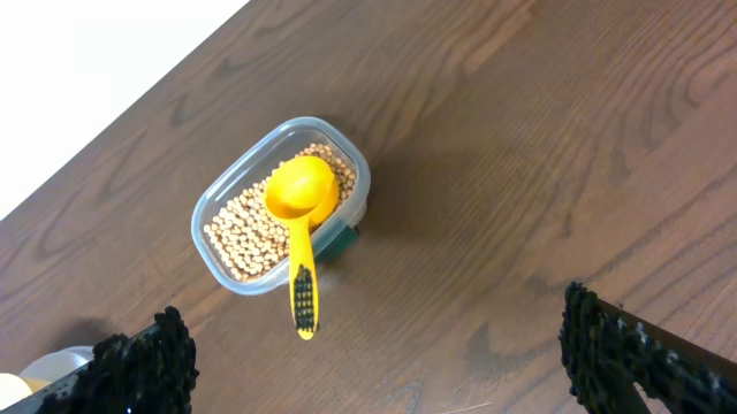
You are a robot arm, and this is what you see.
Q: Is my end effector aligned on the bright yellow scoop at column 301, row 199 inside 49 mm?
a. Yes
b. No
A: b.
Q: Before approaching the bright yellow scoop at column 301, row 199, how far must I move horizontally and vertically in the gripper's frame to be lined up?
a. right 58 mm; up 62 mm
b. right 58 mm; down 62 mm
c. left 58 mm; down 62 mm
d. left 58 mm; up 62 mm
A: c.
